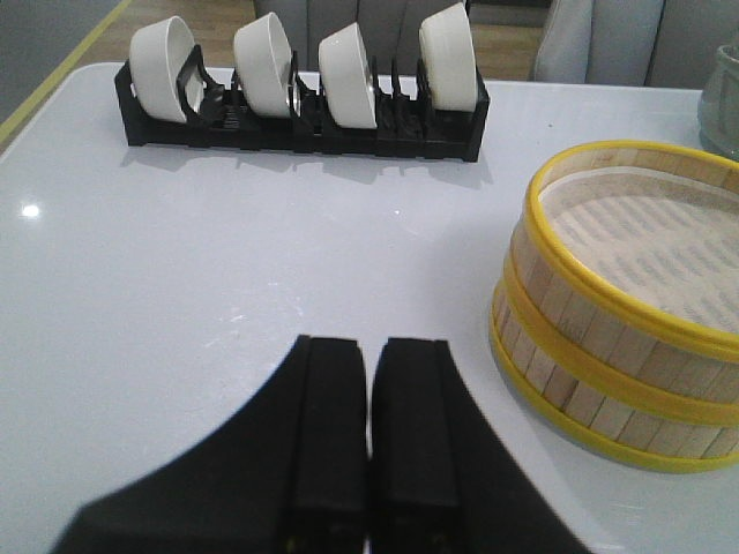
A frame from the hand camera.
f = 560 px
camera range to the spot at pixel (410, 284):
50.3 cm.
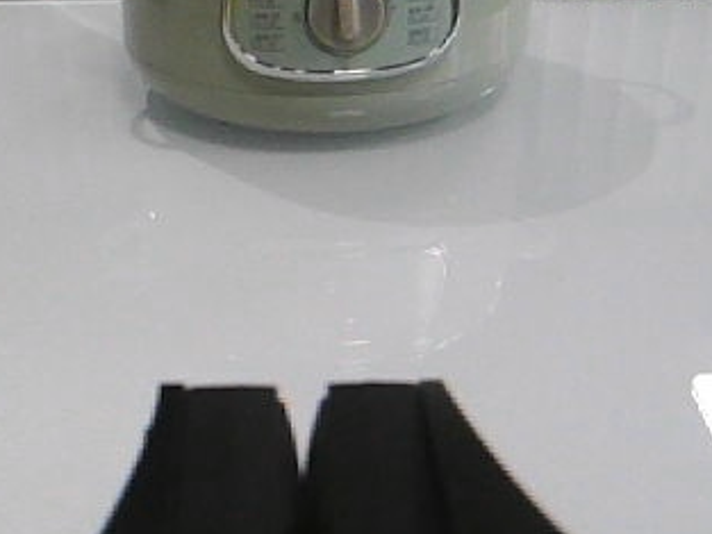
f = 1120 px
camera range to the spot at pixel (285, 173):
58.8 cm.
